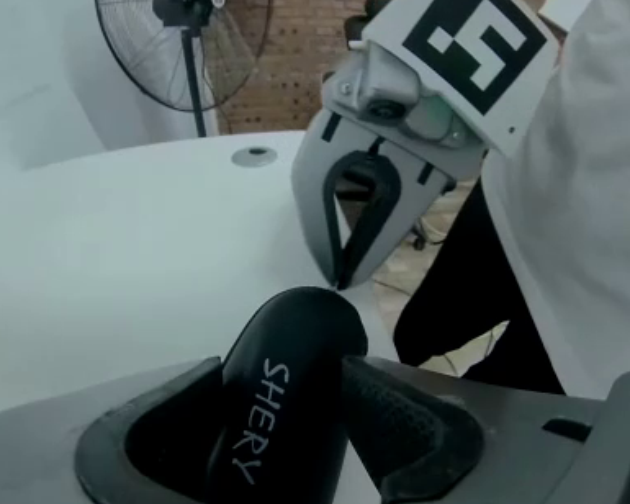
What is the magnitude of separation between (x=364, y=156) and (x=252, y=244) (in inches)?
5.04

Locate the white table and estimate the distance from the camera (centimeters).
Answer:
[76, 265], 17.7 centimeters

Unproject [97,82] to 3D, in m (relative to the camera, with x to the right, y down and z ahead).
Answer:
(-0.652, -0.524, 0.483)

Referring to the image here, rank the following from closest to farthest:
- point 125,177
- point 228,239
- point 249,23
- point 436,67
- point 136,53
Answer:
point 436,67
point 228,239
point 125,177
point 136,53
point 249,23

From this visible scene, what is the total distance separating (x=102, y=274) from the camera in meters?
0.178

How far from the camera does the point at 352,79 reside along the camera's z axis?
0.114m

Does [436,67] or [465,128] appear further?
[465,128]

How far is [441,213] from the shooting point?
138.8 cm

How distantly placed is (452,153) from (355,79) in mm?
70

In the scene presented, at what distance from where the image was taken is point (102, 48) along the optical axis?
0.464 meters

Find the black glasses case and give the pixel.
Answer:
[274, 452]

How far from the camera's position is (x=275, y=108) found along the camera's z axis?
1.525 metres

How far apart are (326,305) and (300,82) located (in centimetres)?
175.3

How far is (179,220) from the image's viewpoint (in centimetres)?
23.2

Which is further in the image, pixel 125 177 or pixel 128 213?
pixel 125 177

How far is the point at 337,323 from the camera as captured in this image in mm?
117

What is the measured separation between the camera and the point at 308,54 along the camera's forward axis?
1.317m

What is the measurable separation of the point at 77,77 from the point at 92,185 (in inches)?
20.88

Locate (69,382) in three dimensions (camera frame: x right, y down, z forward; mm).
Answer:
(-171, 99, 116)
